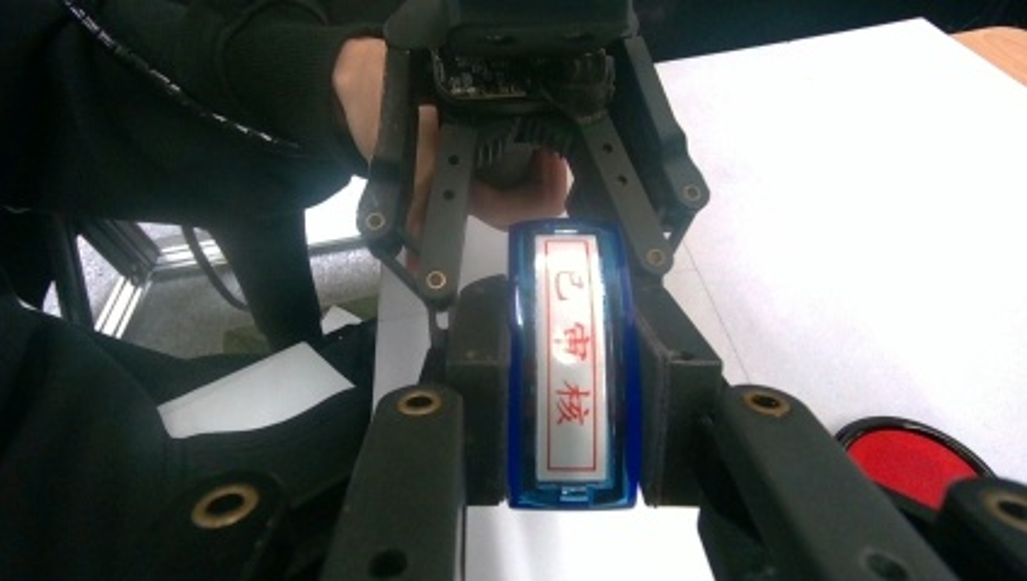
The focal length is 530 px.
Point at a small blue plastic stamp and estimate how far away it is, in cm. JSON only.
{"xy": [572, 468], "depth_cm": 7.9}
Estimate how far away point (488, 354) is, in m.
0.076
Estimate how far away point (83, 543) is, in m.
0.235
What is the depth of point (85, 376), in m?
0.280
